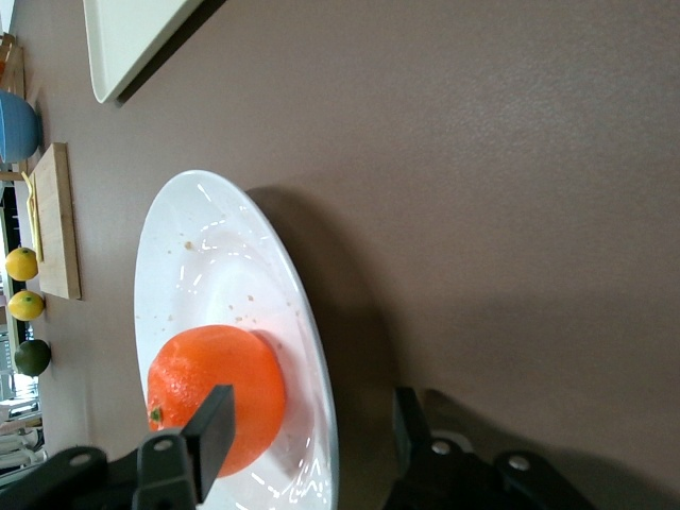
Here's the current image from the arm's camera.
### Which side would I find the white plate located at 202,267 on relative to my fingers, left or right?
left

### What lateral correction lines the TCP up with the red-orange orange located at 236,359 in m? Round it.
left by 0.04 m

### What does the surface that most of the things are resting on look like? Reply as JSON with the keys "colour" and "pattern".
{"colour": "brownish grey", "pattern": "plain"}

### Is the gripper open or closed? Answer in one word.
Open

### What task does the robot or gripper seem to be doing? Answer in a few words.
Picking up or placing fruit

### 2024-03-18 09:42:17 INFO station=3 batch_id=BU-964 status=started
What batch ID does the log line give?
The batch ID in the log line is BU-964.

